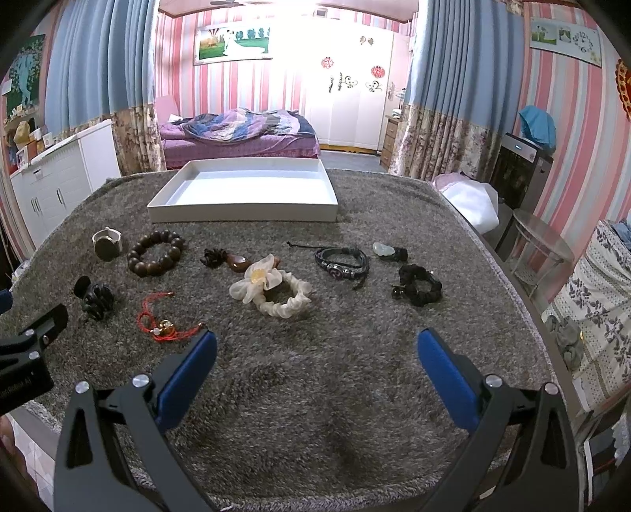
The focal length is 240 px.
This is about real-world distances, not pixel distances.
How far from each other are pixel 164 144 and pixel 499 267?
2.740 metres

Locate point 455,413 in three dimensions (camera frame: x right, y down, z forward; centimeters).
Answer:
(5.2, 5.7, 6.5)

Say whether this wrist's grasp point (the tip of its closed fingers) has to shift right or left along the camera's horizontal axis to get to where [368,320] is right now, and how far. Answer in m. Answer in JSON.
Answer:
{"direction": "right", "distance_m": 0.055}

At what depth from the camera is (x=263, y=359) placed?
20.6cm

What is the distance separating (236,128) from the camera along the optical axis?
2.091 m

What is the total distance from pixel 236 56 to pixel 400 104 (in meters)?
2.703

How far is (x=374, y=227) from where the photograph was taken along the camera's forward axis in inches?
15.86

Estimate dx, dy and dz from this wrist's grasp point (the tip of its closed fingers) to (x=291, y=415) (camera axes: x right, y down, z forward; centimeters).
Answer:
(-2.1, 9.2, 4.0)

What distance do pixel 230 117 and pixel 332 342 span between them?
290.3 centimetres

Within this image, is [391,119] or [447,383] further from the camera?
[391,119]

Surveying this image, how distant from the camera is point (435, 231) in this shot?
0.418 meters

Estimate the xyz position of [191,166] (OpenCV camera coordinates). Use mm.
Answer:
(-308, -229, 513)

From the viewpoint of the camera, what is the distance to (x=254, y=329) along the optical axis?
23.3 cm

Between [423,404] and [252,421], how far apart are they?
0.152 m

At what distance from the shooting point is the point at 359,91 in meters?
2.943

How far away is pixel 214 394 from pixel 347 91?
12.521 ft

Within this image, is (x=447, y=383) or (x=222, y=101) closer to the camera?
(x=447, y=383)

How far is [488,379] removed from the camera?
0.063 meters

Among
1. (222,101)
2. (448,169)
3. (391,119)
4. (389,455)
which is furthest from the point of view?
(222,101)

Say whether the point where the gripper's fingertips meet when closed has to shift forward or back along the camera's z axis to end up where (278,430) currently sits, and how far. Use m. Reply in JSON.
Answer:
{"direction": "forward", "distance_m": 0.028}

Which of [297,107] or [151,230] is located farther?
[297,107]

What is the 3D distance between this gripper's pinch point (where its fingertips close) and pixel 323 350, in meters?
0.106

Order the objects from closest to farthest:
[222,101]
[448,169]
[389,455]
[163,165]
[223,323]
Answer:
[389,455] → [223,323] → [163,165] → [448,169] → [222,101]

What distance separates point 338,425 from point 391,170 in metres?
1.844

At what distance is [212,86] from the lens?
3010mm

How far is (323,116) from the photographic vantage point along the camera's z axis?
10.501 ft

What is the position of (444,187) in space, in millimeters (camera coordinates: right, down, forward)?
(858, -476, 1413)
